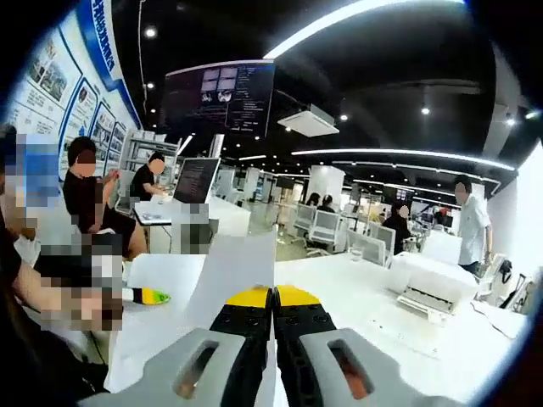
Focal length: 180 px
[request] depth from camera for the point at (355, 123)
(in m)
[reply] 3.082
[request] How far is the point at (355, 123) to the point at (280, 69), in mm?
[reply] 1920
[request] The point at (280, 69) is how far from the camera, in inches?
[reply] 80.5
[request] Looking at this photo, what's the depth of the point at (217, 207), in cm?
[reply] 213.7
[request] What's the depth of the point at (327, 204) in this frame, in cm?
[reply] 317.4
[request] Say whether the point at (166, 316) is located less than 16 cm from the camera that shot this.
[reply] nope
